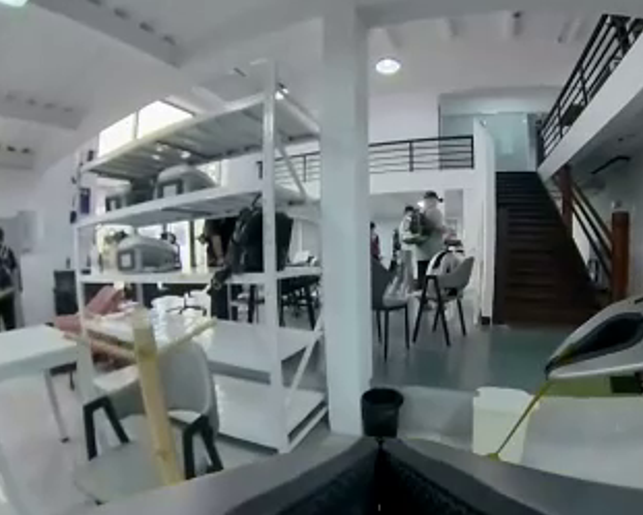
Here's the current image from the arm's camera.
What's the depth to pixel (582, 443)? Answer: 124.4 centimetres, roughly.
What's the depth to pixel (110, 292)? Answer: 302.9 centimetres, roughly.
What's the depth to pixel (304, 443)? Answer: 174.3 centimetres, roughly.
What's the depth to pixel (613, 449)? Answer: 113.6 centimetres, roughly.
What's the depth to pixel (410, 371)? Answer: 209.0 centimetres, roughly.
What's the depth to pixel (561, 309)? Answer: 308.8 centimetres, roughly.
